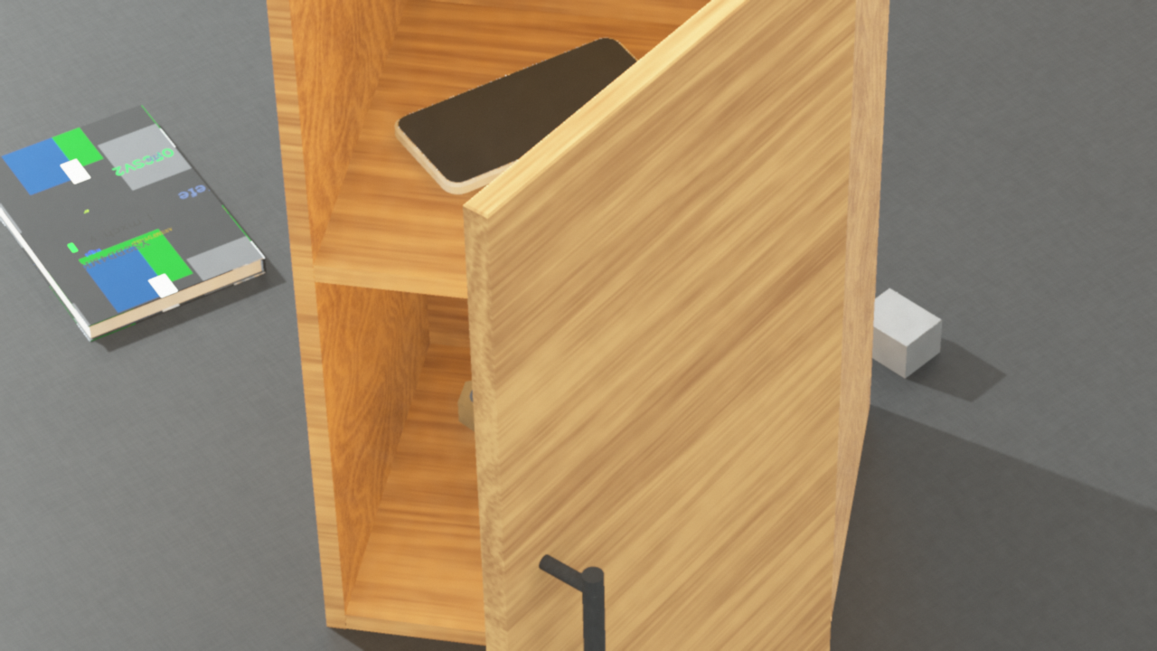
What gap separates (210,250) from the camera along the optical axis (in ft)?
7.84

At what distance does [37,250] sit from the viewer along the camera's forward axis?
239.4 centimetres

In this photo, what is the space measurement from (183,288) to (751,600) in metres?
0.56

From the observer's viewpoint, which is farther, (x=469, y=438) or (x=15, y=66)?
(x=15, y=66)

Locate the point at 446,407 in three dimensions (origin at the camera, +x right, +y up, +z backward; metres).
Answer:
(-0.083, -0.051, -2.280)

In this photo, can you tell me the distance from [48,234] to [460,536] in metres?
0.39

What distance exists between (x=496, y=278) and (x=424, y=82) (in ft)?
1.63

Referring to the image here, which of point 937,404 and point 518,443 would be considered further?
point 937,404

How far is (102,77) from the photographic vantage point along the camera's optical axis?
254.8cm

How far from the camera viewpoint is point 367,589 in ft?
7.11

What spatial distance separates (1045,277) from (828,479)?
0.44 m

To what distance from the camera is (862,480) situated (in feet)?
7.36

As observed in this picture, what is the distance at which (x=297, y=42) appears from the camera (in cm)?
187.3

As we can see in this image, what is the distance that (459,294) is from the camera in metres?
1.96

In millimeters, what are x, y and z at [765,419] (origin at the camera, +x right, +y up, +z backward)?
(96, -48, -1884)

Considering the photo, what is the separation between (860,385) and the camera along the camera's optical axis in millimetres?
2191
